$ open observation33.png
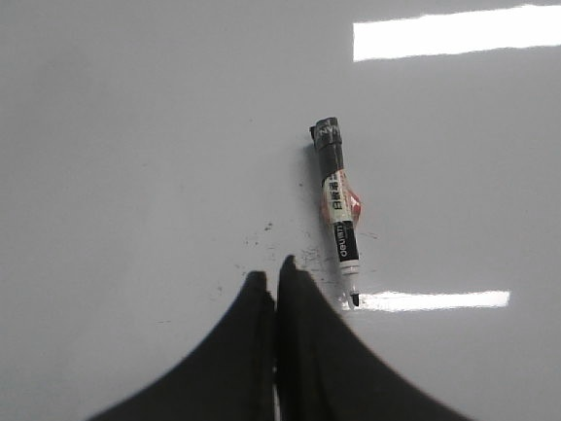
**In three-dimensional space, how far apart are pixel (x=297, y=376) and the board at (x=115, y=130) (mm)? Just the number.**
351

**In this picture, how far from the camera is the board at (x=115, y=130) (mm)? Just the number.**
392

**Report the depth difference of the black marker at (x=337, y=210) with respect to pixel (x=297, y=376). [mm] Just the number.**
255

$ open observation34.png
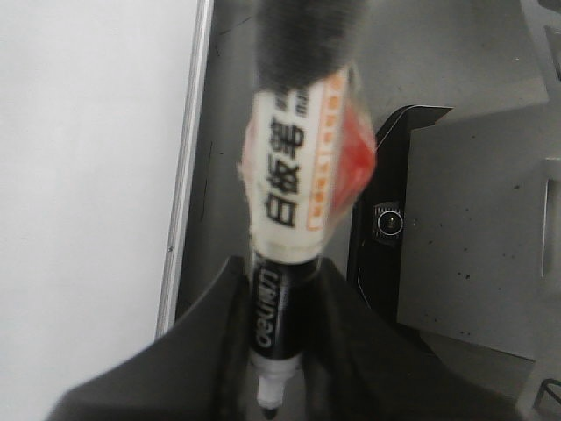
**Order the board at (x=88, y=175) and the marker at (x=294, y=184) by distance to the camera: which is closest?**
marker

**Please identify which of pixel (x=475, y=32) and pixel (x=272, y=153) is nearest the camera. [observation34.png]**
pixel (x=272, y=153)

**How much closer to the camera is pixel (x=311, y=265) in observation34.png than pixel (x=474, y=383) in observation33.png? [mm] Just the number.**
232

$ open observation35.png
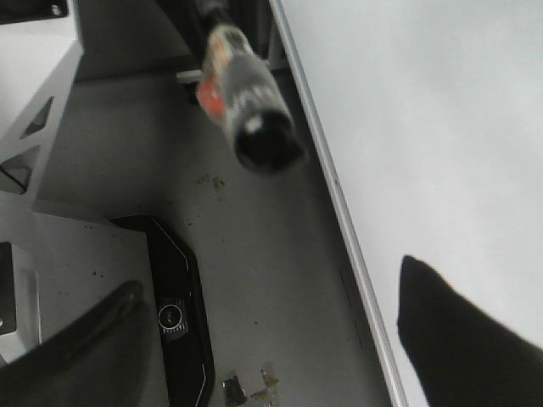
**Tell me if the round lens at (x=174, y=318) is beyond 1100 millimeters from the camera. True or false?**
false

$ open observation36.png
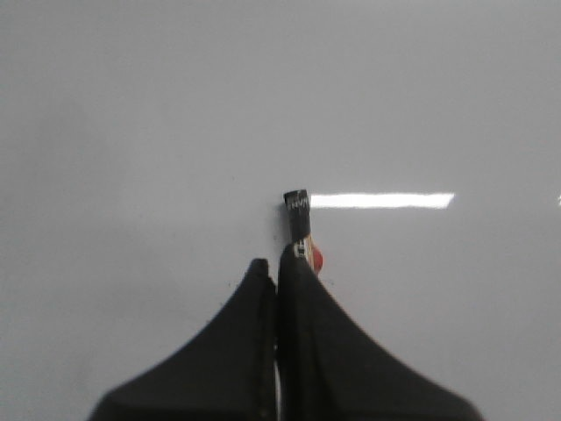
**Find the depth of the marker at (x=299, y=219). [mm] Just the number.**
374

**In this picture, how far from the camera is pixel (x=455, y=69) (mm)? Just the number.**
410

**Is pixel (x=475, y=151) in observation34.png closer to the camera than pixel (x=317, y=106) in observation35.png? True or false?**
false

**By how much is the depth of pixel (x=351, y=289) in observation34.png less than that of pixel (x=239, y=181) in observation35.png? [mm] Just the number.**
1120

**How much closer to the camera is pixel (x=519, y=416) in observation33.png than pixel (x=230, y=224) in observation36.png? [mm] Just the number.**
80

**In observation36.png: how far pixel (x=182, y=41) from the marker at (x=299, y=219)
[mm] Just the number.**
205

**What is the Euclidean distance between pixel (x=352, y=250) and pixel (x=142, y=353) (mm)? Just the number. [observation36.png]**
216

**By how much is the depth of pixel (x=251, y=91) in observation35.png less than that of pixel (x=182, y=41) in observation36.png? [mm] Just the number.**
296

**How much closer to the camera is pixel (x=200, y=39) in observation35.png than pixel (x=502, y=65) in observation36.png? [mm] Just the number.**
238

